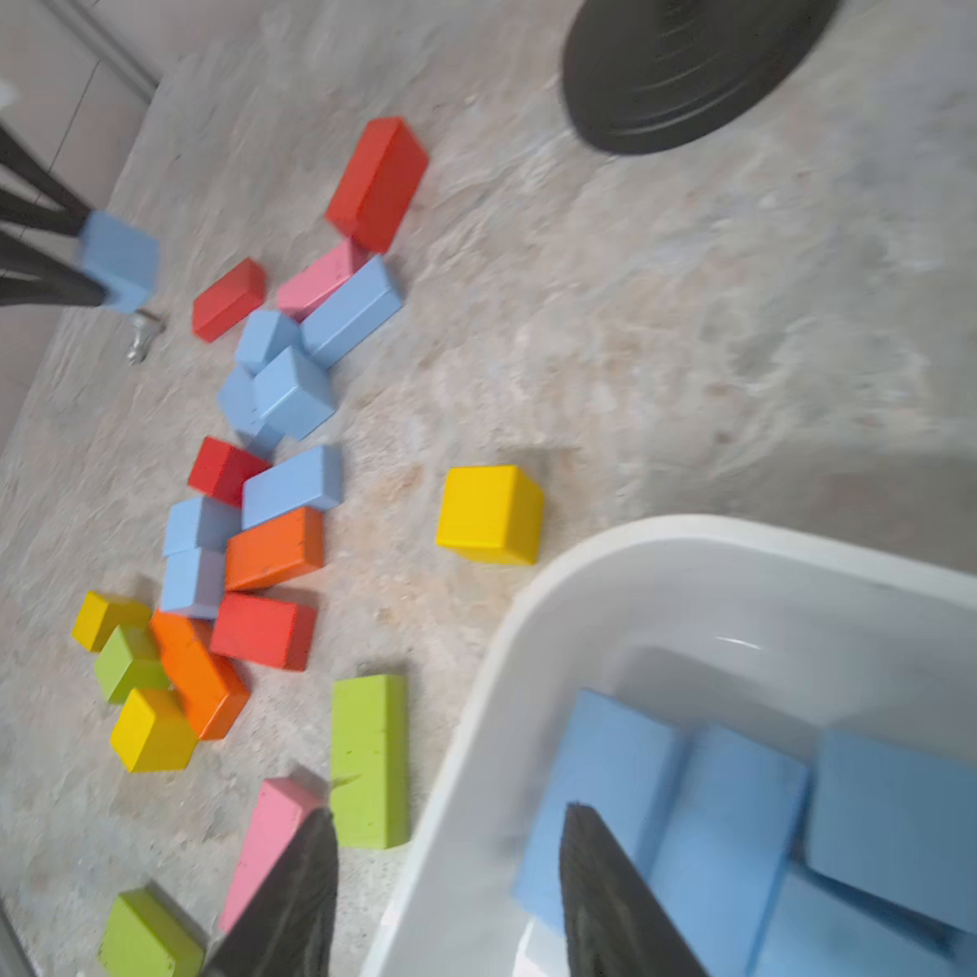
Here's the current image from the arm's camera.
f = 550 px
**Question:** In the direction the gripper is pointing, how far off is the blue cube @ [904, 812] in centimeters? Tell me briefly.
**Answer:** 2.0 centimetres.

**Question:** How far does the arm still need to advance before the fingertips are even with the white tray @ [773, 633] in centimeters? Tell me briefly.
**Answer:** Approx. 7.0 centimetres.

**Question:** To grab the light blue block @ [621, 751], do I steer left or right? Tell me briefly.
**Answer:** Confirmed: right.

**Question:** Sideways distance, fingertips to the blue cube @ [904, 812] in centimeters? Tell me briefly.
**Answer:** Close to 10.0 centimetres right.

**Question:** Tell me the sideways distance I'd have to cover to line up with the white tray @ [773, 633]. I need it in centimeters. Tell me briefly.
**Answer:** That's 9.6 centimetres right.

**Question:** In this picture, how far from the camera is the light blue block @ [621, 751] in centimeters? Tell me briefly.
**Answer:** Approximately 15.5 centimetres.

